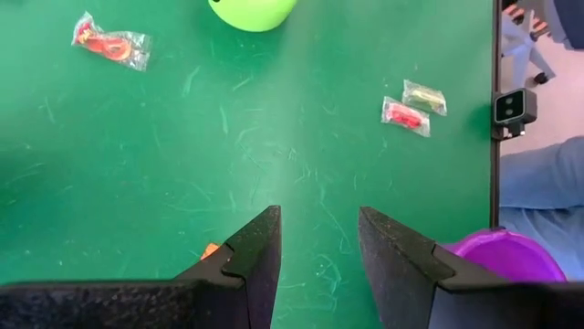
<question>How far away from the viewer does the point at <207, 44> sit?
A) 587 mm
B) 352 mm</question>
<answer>B</answer>
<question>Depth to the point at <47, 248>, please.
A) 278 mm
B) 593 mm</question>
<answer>A</answer>
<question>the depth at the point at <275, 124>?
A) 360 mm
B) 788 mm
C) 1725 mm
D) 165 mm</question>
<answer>A</answer>
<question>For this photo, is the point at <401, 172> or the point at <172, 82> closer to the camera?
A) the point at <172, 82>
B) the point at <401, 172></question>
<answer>A</answer>
